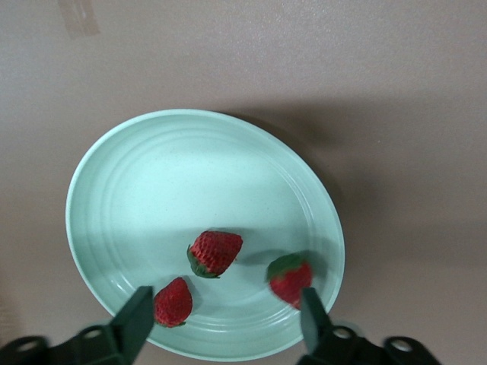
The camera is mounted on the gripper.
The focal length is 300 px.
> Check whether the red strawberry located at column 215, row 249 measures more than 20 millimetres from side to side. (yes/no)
yes
